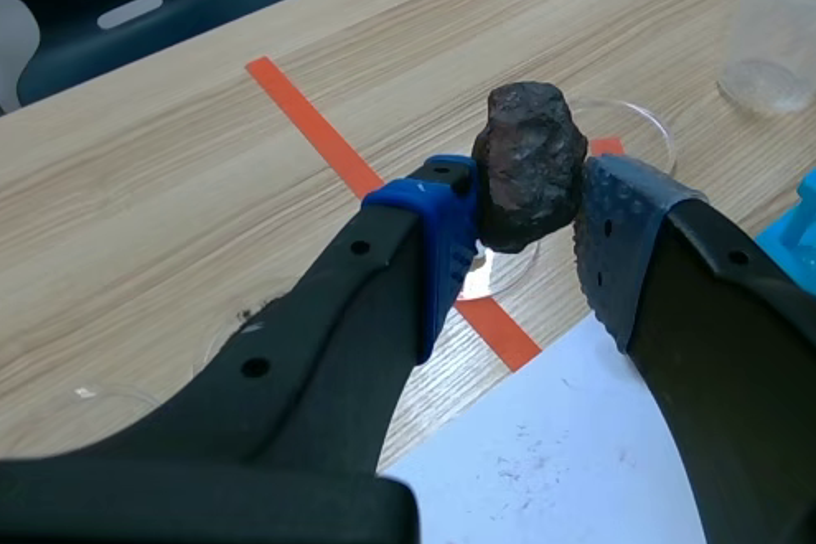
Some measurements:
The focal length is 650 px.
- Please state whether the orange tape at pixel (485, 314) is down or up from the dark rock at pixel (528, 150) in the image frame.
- down
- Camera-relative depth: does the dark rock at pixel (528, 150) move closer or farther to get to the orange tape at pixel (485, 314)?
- farther
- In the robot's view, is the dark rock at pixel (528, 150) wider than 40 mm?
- no
